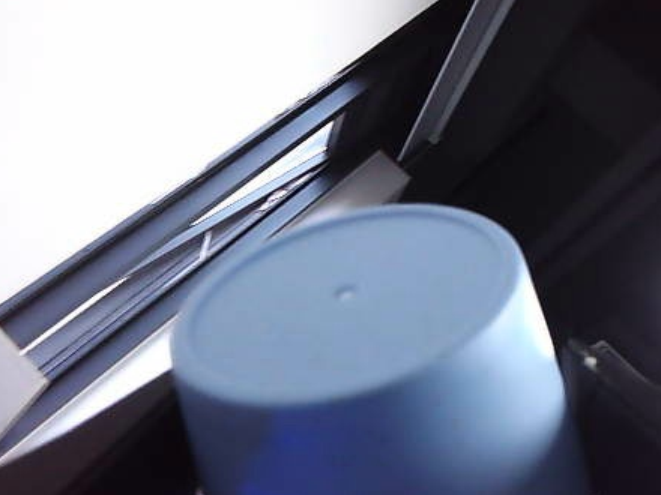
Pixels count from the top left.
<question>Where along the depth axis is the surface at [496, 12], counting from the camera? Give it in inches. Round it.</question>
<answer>Looks like 86in.</answer>
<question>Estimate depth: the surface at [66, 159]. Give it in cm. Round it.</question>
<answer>The camera is 111cm from the surface at [66, 159].</answer>
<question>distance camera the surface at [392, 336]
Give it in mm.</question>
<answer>It's 93mm away.</answer>
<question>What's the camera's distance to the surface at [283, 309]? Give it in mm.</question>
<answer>The depth is 103mm.</answer>
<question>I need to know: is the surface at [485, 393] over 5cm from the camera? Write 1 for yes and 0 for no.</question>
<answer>1</answer>
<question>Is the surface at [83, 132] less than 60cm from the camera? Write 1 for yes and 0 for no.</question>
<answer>0</answer>
